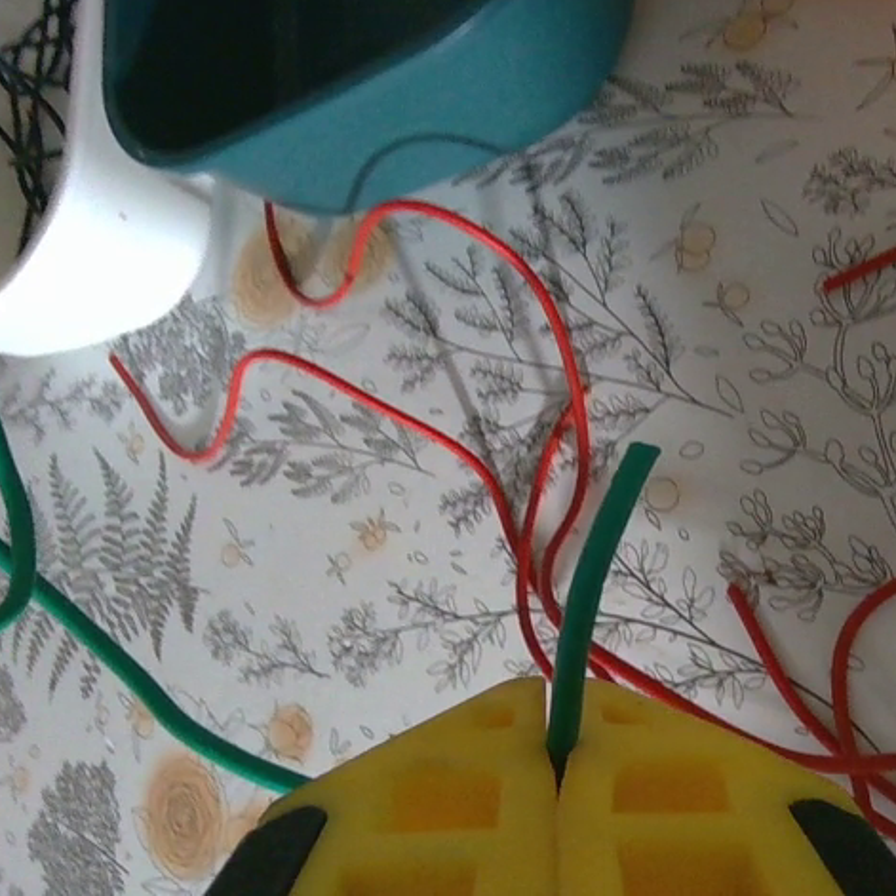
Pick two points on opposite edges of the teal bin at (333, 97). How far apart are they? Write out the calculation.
True span ≈ 14.5 cm
Opposite edges: (105, 98), (592, 98)
Span in the image = 592 - 105 = 487 px
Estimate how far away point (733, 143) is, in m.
0.200
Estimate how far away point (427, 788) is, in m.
0.071
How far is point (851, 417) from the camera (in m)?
0.176
